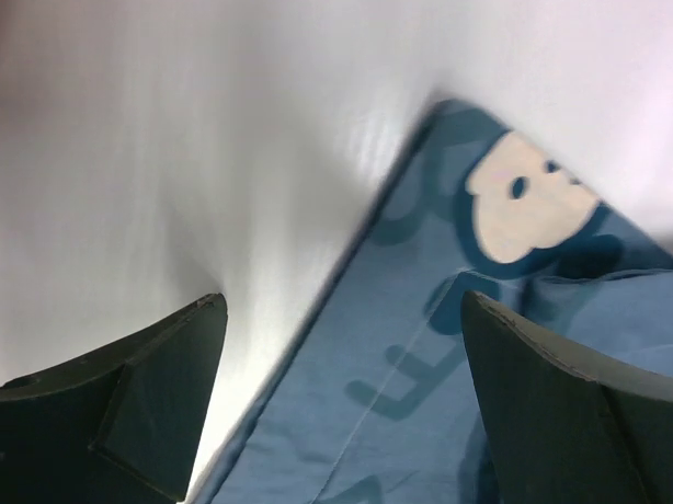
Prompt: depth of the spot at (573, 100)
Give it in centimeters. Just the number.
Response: 15.7

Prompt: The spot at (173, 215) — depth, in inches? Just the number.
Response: 5.2

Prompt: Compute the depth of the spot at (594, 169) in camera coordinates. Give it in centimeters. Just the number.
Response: 17.3

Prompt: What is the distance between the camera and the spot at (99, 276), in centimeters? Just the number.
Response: 13.2

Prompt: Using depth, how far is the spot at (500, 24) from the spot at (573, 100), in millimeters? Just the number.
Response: 44

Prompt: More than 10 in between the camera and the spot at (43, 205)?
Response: no

